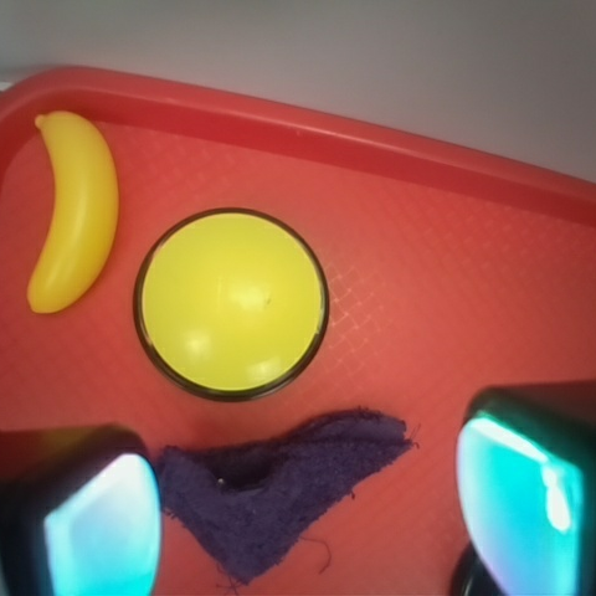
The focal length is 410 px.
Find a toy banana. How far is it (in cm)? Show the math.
Position in the image: (78, 242)
Edge pixels: (69, 305), (79, 116)
Size in the image = √((79 − 69)² + (305 − 116)²) = 189 px
Real size ≈ 8.1 cm
Depth = focal length × real size ÷ size in the image = 410 × 8.1 ÷ 189 = 17.6 cm
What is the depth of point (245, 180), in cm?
19.6
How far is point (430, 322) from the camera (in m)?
0.211
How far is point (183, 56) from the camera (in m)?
0.165
